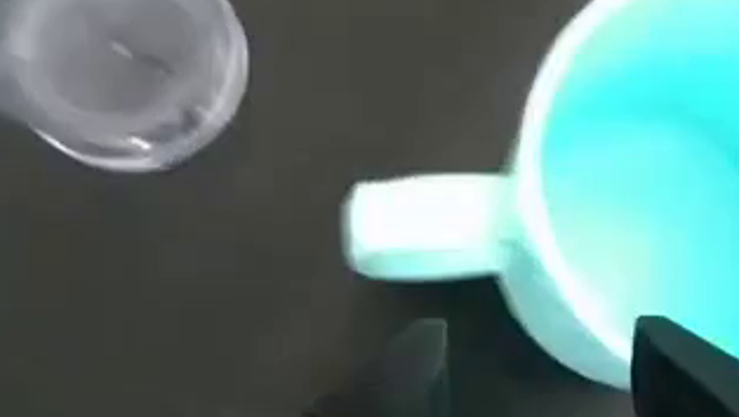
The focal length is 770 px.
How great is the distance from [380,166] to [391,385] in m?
0.151

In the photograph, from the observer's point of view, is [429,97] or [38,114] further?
[429,97]

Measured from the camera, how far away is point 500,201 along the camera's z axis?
0.474 feet

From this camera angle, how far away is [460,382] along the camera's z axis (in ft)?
0.703

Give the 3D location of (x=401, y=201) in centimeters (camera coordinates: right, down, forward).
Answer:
(0.7, -0.1, 14.7)

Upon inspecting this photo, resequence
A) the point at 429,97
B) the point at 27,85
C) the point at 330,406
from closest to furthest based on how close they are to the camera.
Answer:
the point at 330,406
the point at 27,85
the point at 429,97

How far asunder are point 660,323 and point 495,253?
49 mm

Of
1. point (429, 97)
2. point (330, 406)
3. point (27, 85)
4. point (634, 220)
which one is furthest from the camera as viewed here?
point (429, 97)

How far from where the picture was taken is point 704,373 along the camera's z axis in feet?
0.261

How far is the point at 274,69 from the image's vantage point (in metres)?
0.236

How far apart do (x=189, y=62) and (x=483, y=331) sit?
113mm

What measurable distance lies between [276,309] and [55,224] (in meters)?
0.068

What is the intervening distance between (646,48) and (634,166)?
0.165 ft

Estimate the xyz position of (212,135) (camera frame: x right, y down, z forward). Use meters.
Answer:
(-0.045, -0.021, 0.232)

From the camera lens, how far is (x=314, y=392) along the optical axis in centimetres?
21.6

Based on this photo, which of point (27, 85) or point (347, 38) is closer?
point (27, 85)

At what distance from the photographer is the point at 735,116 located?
0.186 metres

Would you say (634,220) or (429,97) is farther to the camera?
(429,97)

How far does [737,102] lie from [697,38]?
0.027 m

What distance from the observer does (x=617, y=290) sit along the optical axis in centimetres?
20.6

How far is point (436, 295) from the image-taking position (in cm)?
22.0

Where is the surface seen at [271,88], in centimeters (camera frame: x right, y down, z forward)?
(-2.9, -3.6, 23.5)

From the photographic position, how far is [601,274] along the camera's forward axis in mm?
207
